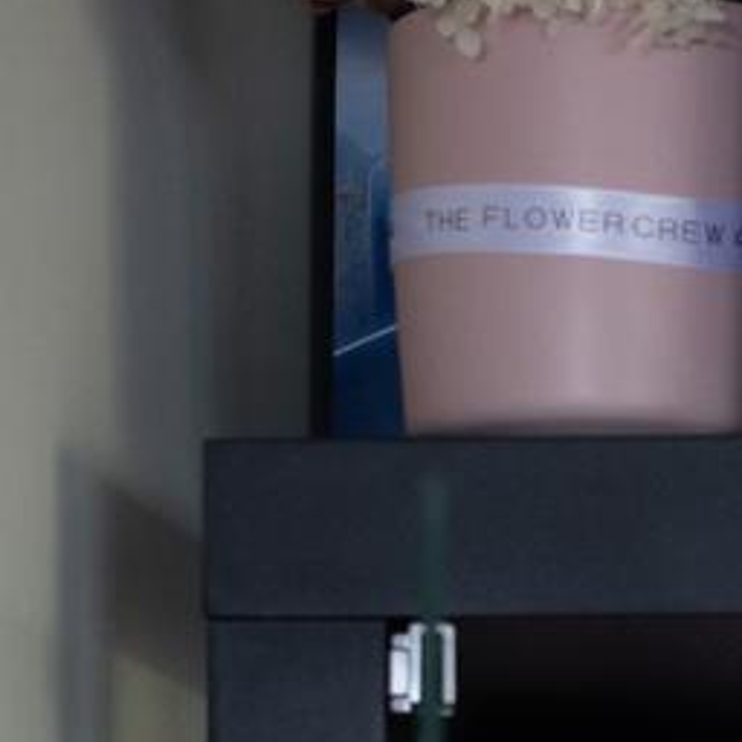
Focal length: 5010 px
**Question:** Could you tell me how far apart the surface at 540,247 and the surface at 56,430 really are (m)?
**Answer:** 0.13 metres

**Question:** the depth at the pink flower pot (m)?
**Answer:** 1.23 metres

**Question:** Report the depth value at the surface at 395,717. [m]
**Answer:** 1.20 metres

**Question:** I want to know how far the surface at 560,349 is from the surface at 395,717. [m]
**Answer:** 0.10 metres

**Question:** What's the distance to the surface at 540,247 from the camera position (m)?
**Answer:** 1.23 metres

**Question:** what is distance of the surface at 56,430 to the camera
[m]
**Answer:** 1.24 metres

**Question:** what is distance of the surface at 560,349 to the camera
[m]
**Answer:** 1.22 metres

